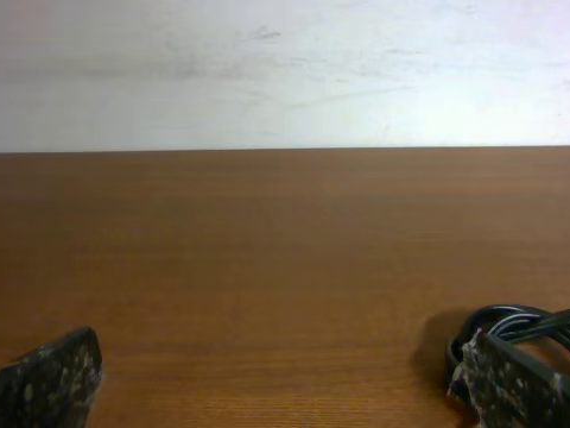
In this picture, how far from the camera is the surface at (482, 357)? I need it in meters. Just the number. 0.091
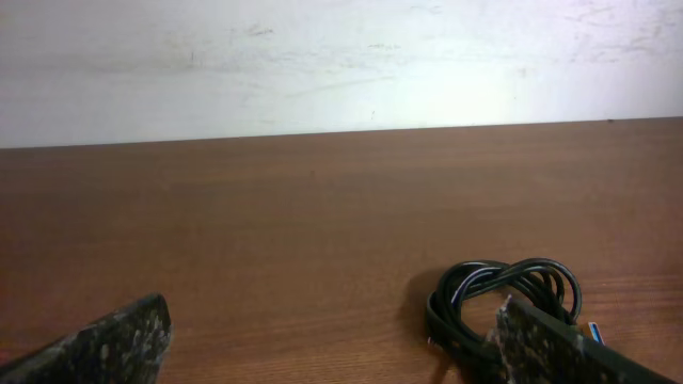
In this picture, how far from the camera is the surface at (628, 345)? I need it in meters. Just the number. 0.274
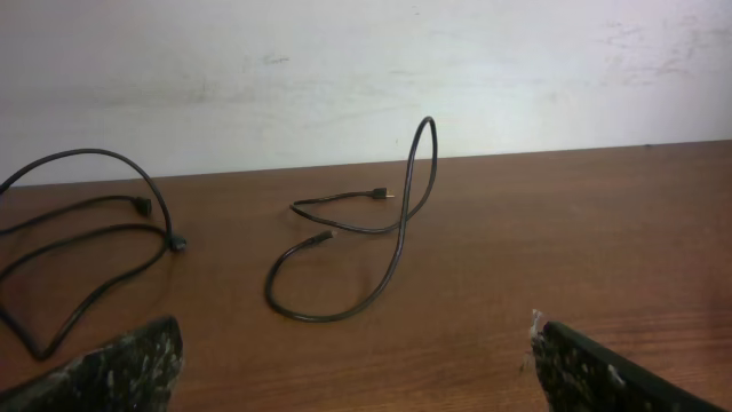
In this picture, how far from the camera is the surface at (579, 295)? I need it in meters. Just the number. 0.350
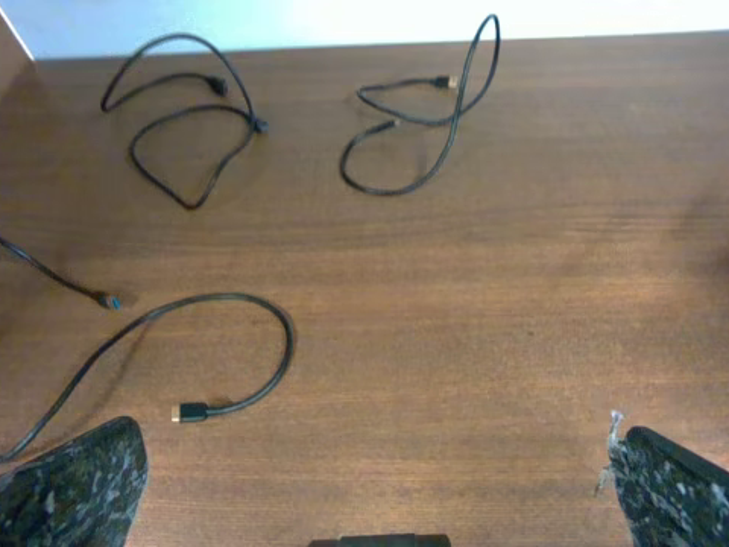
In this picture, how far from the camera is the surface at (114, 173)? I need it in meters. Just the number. 0.624
